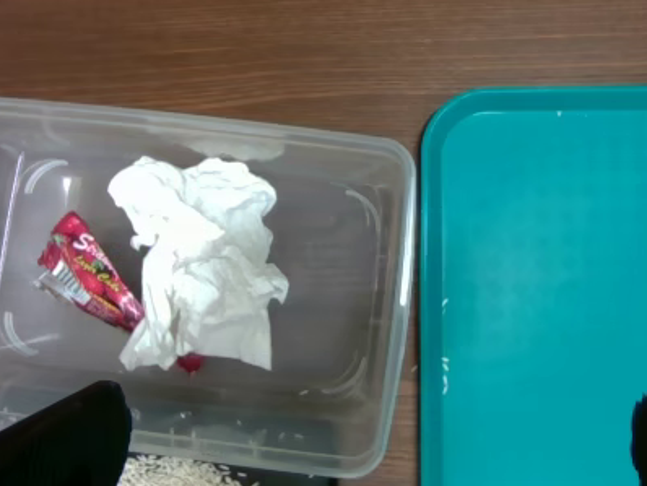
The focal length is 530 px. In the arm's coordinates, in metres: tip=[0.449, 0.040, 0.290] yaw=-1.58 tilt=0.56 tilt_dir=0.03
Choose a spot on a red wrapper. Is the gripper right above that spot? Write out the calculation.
Red wrapper: pixel (80, 278)
Going straight down, the gripper lands at: (391, 323)
Error right in the image ≈ -0.209 m
Error up in the image ≈ 0.022 m
Image right, in the arm's axes = (cos(yaw), sin(yaw)) = (cos(-1.58), sin(-1.58)) = (-0.009, -1.000)
Image up, in the arm's axes = (-sin(yaw), cos(yaw)) = (1.000, -0.009)
Move = error right × image right + error up × image up = -0.209 × (-0.009, -1.000) + 0.022 × (1.000, -0.009) = (0.024, 0.209) m
Goal = tip + move = (0.449, 0.040) + (0.024, 0.209) = (0.473, 0.249) m
Length of the move = √(0.024² + 0.209²) = 0.210 m
Lined up (within 0.02 m)? 0.210 ≥ 0.02, so no
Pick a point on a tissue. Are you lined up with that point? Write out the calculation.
Tissue: pixel (195, 207)
Going straight down, the gripper lands at: (391, 323)
Error right in the image ≈ -0.131 m
Error up in the image ≈ 0.070 m
Image right, in the arm's axes = (cos(yaw), sin(yaw)) = (cos(-1.58), sin(-1.58)) = (-0.009, -1.000)
Image up, in the arm's axes = (-sin(yaw), cos(yaw)) = (1.000, -0.009)
Move = error right × image right + error up × image up = -0.131 × (-0.009, -1.000) + 0.070 × (1.000, -0.009) = (0.071, 0.130) m
Goal = tip + move = (0.449, 0.040) + (0.071, 0.130) = (0.520, 0.170) m
Length of the move = √(0.071² + 0.130²) = 0.148 m
Lined up (within 0.02 m)? 0.148 ≥ 0.02, so no
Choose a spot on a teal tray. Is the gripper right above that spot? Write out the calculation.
Teal tray: pixel (644, 265)
Going straight down, the gripper lands at: (391, 323)
Error right in the image ≈ 0.182 m
Error up in the image ≈ 0.034 m
Image right, in the arm's axes = (cos(yaw), sin(yaw)) = (cos(-1.58), sin(-1.58)) = (-0.009, -1.000)
Image up, in the arm's axes = (-sin(yaw), cos(yaw)) = (1.000, -0.009)
Move = error right × image right + error up × image up = 0.182 × (-0.009, -1.000) + 0.034 × (1.000, -0.009) = (0.032, -0.182) m
Goal = tip + move = (0.449, 0.040) + (0.032, -0.182) = (0.481, -0.142) m
Length of the move = √(0.032² + (-0.182)²) = 0.185 m
Lined up (within 0.02 m)? 0.185 ≥ 0.02, so no
